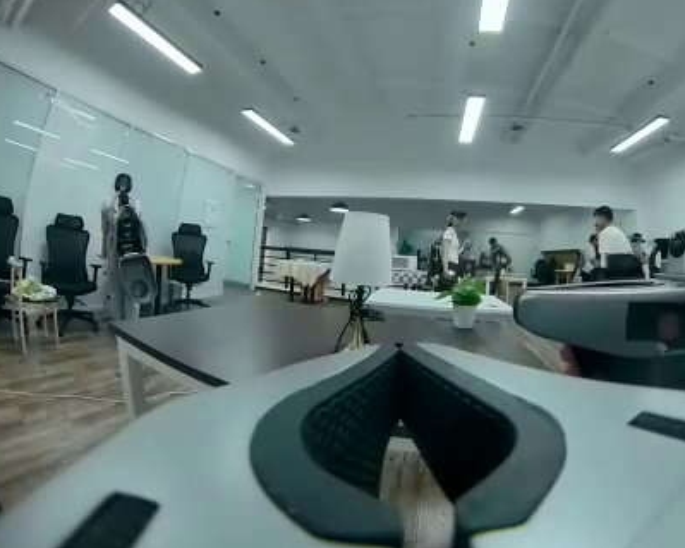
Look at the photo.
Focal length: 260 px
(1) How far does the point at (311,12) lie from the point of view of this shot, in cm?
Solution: Roughly 206.9 cm.
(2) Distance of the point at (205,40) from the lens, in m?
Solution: 2.431 m or so.
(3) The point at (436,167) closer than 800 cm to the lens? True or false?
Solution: True
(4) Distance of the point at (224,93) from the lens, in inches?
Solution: Depth: 146.3 in.
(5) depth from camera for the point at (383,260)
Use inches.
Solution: Approximately 24.1 in.
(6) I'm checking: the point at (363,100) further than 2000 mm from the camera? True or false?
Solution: True
